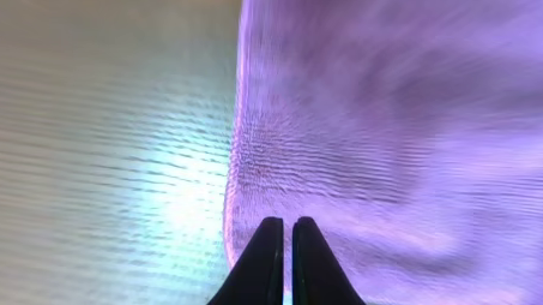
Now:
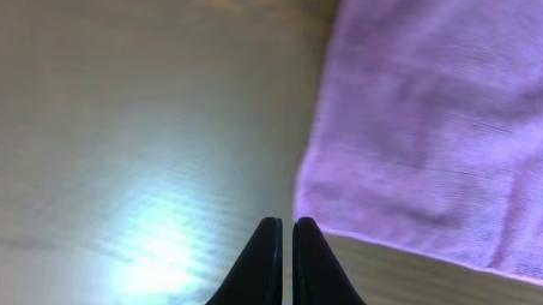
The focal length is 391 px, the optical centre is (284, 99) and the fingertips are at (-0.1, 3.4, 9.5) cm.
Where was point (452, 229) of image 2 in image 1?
[464, 275]
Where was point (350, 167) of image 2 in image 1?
[297, 207]
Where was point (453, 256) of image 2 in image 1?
out of view
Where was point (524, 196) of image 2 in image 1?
out of view
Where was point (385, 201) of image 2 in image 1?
[359, 245]
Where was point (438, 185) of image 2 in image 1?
[435, 218]
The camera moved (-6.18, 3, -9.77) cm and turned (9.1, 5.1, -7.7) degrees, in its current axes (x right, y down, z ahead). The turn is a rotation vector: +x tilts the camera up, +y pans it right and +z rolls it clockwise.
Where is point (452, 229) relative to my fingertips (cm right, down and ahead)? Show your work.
Match in image 1: (464, 275)
Lens distortion: small
Without the rotation = (464, 275) rotated by (-9.1, -5.1, 7.7) degrees = (408, 370)
Parallax in y = 370 − 229 = 141 px
Pixels from centre = 370 − 99 = 271 px
Depth = (focal length × move down − pixels from centre × move ahead) / parallax = (391 × 3 − 271 × (-9.77)) / 141 = (1173 − (-2647.67)) / 141 = 3820.67 / 141 = 27.1 cm
Right of the camera = (x − centre x) × depth / focal length = (452 − 284) × 27.1 / 391 = 11.6 cm
Down from the camera = (y − centre y) × depth / focal length = (229 − 99) × 27.1 / 391 = 9.0 cm
Offset = (right, down, depth) − fingertips = (11.6, 9.0, 27.1) − (-0.1, 3.4, 9.5) = (11.7, 5.6, 17.6) cm
Between the fingers? no
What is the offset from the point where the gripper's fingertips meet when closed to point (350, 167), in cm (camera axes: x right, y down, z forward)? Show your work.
Match in image 1: (297, 207)
Lens distortion: small
Without the rotation = (297, 207) rotated by (-9.1, -5.1, 7.7) degrees = (242, 276)
Parallax in y = 276 − 167 = 109 px
Pixels from centre = 276 − 99 = 177 px
Depth = (focal length × move down − pixels from centre × move ahead) / parallax = (391 × 3 − 177 × (-9.77)) / 109 = (1173 − (-1729.29)) / 109 = 2902.29 / 109 = 26.6 cm
Right of the camera = (x − centre x) × depth / focal length = (350 − 284) × 26.6 / 391 = 4.5 cm
Down from the camera = (y − centre y) × depth / focal length = (167 − 99) × 26.6 / 391 = 4.6 cm
Offset = (right, down, depth) − fingertips = (4.5, 4.6, 26.6) − (-0.1, 3.4, 9.5) = (4.6, 1.2, 17.1) cm
Between the fingers? no
